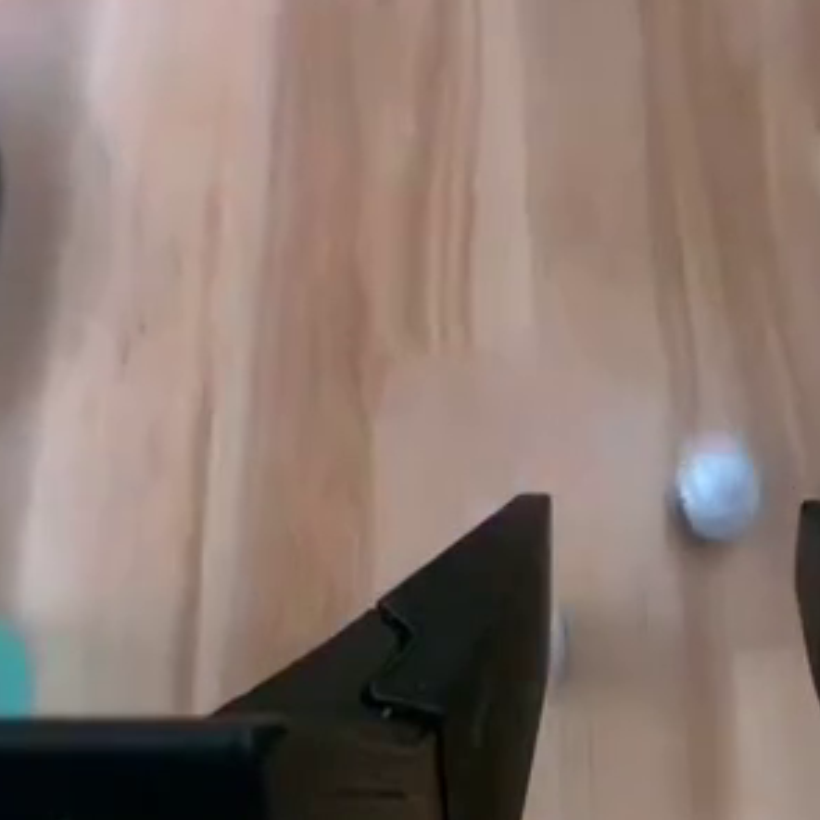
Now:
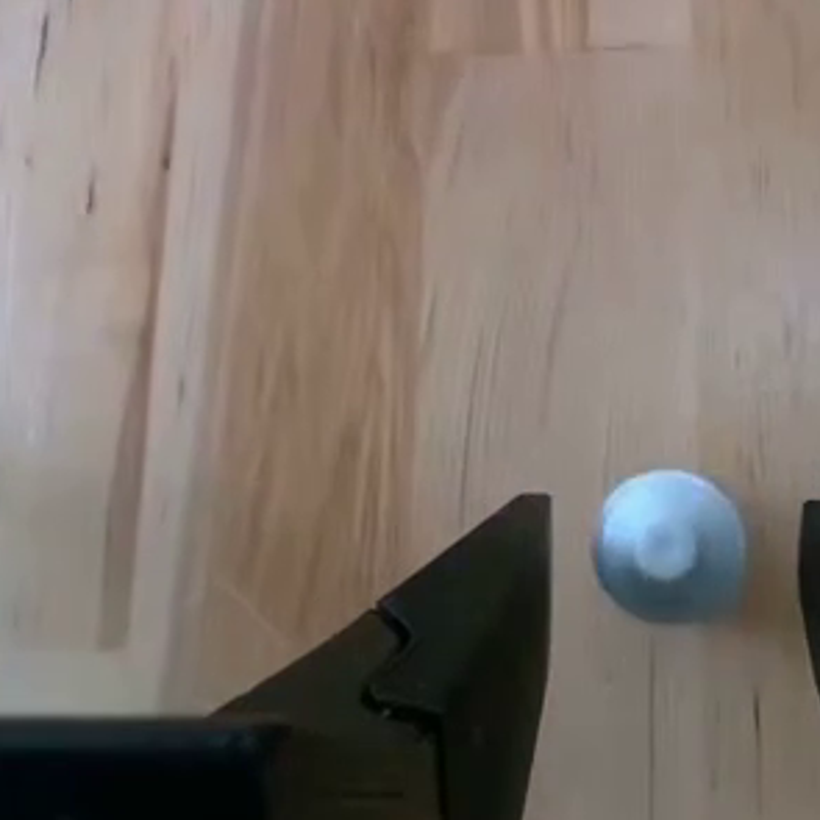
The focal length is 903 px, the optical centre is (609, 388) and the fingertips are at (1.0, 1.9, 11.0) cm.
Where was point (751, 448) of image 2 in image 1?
[584, 586]
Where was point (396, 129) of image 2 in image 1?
[354, 403]
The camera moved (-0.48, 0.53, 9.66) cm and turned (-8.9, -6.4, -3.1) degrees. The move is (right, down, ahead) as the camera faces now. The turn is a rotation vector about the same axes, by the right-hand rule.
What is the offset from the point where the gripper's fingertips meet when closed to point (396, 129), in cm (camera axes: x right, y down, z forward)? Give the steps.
In image 1: (354, 403)
Lens distortion: small
Corrected for the turn = (354, 403) rotated by (8.9, 6.4, 3.1) degrees = (461, 252)
Shift in y = 252 - 129 = 123 px
Pixels from centre = 252 - 388 = -136 px
Depth = (focal length * move down - pixels from centre * move ahead) / shift = (903 * 0.53 - (-136) * 9.66) / 123 = (478.59 - (-1313.76)) / 123 = 1792.35 / 123 = 14.6 cm
Right of the camera = (x - centre x) * depth / focal length = (396 - 609) * 14.6 / 903 = -3.4 cm
Down from the camera = (y - centre y) * depth / focal length = (129 - 388) * 14.6 / 903 = -4.2 cm
Offset = (right, down, depth) - fingertips = (-3.4, -4.2, 14.6) - (1.0, 1.9, 11.0) = (-4.4, -6.1, 3.6) cm
Between the fingers? no
